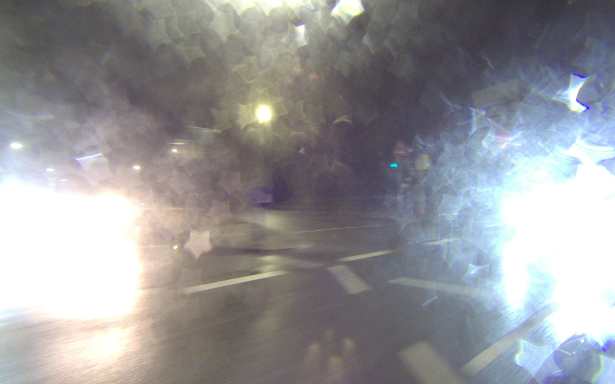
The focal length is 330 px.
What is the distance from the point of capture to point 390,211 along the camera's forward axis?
67.3ft

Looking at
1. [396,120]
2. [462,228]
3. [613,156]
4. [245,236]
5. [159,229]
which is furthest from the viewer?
[613,156]

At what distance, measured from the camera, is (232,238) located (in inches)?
339

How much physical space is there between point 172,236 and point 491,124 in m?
14.2

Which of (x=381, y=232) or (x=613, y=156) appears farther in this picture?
(x=613, y=156)

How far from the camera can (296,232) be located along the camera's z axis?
33.6 feet

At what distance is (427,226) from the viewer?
38.5 feet

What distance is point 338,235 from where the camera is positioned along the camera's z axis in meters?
9.52

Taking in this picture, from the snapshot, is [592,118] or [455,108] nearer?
[455,108]

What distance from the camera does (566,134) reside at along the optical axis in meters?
40.4

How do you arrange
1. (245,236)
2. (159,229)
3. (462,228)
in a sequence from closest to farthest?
(245,236)
(462,228)
(159,229)

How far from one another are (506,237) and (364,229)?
3.99 metres

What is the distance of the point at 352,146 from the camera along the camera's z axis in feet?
114

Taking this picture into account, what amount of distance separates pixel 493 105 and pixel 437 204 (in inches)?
466

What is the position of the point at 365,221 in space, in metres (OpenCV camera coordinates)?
(2.42, 1.18, 14.02)

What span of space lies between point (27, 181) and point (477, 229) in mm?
88019

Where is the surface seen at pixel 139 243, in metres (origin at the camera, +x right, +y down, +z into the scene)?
(-4.42, 1.31, 8.66)

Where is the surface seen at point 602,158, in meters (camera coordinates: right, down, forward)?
(34.29, -3.72, 39.11)

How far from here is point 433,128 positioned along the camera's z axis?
35.2 metres

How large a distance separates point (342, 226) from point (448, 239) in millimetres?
4061

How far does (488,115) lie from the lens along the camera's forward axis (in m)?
14.6

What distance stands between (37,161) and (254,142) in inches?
2741

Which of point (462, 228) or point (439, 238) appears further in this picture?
point (462, 228)
